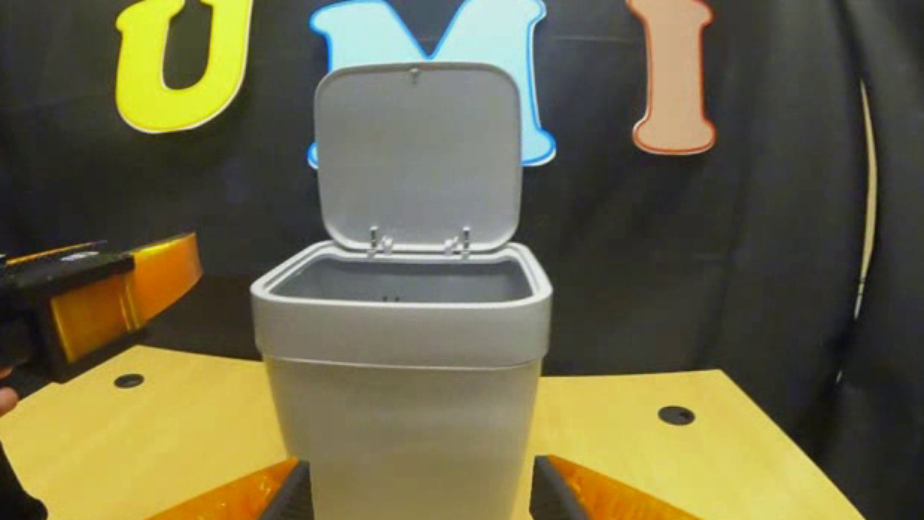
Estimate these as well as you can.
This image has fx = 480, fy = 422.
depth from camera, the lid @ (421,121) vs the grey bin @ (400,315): farther
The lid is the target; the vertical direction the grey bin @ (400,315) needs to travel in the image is up.
